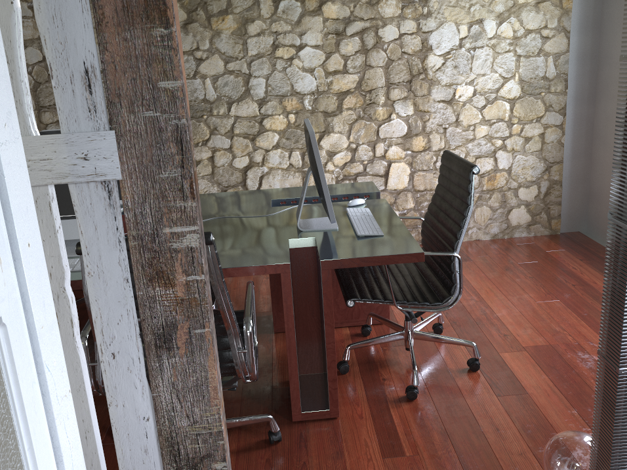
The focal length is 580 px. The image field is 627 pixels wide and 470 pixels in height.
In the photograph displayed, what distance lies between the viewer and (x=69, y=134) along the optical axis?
136cm

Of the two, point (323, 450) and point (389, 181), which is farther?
point (389, 181)

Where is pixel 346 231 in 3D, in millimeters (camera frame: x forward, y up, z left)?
(2654, 16, -151)

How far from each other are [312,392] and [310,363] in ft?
0.53

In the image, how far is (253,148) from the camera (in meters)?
4.27

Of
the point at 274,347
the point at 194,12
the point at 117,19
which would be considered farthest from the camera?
the point at 194,12

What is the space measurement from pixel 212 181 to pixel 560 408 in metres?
2.80

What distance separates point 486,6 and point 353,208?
2.12 meters

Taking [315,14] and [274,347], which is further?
[315,14]

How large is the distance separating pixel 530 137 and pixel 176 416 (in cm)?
364

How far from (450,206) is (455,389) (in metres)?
0.84

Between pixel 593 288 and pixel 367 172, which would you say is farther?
pixel 367 172

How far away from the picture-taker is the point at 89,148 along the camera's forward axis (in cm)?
137

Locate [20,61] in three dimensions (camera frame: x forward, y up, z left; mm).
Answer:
(1313, 396, 671)

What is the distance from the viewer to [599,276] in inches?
150

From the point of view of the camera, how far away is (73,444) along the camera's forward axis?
1.25 meters

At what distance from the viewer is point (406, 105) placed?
4231 millimetres

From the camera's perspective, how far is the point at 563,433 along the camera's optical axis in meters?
1.95

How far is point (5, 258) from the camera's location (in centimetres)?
102

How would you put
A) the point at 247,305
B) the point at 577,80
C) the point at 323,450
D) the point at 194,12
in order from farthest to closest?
the point at 577,80
the point at 194,12
the point at 323,450
the point at 247,305

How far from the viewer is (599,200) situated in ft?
14.5

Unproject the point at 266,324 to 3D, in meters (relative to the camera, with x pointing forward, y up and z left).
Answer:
(3.45, -0.52, 0.28)

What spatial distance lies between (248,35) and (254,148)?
801 mm
